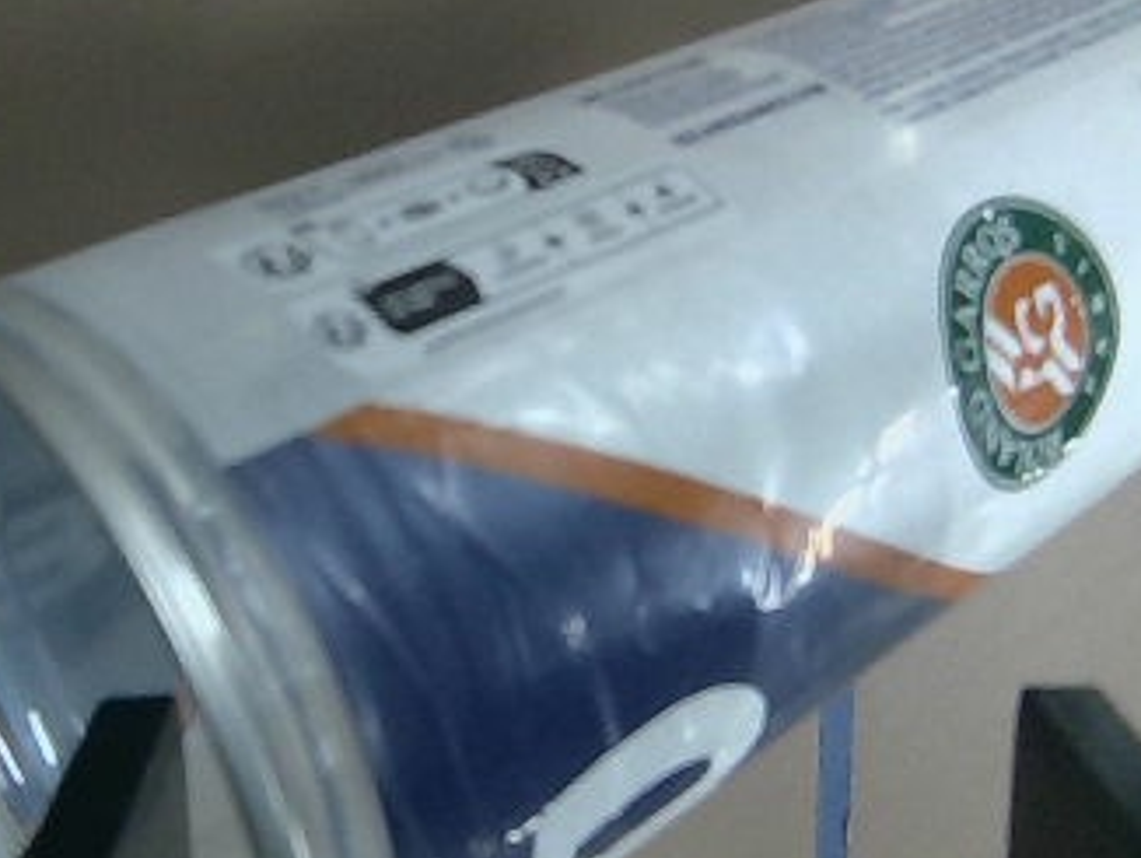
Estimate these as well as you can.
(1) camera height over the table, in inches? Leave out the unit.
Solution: 6.1
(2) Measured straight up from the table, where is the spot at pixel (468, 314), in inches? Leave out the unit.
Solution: 2.3
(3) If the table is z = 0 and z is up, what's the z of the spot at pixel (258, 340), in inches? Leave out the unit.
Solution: 2.1
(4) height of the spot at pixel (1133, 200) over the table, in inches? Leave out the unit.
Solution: 2.8
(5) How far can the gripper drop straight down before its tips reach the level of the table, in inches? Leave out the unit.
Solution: 2.3
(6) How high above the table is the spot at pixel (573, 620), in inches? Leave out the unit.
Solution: 2.9
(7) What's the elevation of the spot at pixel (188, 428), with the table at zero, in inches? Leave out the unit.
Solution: 2.3
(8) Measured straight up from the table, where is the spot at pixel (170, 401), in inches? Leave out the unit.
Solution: 2.2
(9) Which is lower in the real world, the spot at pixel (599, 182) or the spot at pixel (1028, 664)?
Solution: spot at pixel (1028, 664)
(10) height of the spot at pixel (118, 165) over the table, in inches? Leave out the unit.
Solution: 0.0
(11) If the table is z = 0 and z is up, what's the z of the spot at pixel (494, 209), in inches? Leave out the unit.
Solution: 2.0
